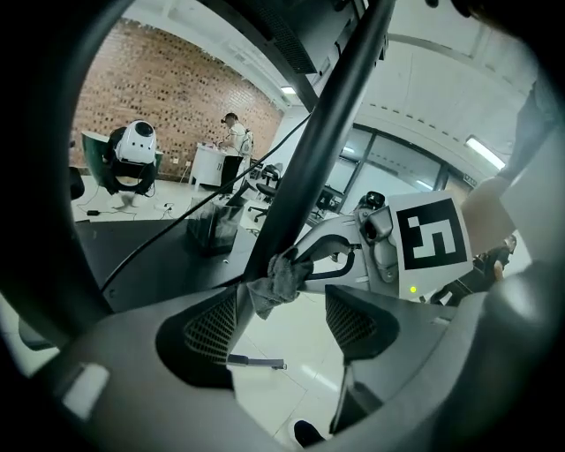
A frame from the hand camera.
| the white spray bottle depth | can't see any white spray bottle |
| the point at (x=233, y=119) distance from lens | 2.03 m |
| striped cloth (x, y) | striped cloth not found |
| depth of the strut at (x=327, y=132) | 0.12 m |
| viewer distance to the cloth | 0.14 m |
| the point at (x=214, y=172) distance from the point at (x=334, y=237) | 2.68 m |
